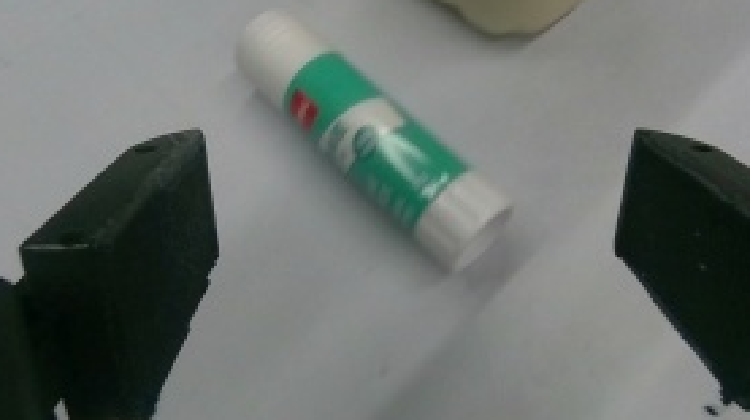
Operator: Set the gripper width for the glue stick at pixel <377, 136>: how wide is it?
Robot: 2.4 cm
Operator: The glue stick at pixel <377, 136> length?
Options: 14.8 cm | 10.0 cm
Robot: 10.0 cm
Operator: For this image, determine the depth of the glue stick at pixel <377, 136>.
Options: 55.6 cm | 16.1 cm | 30.0 cm
Robot: 16.1 cm
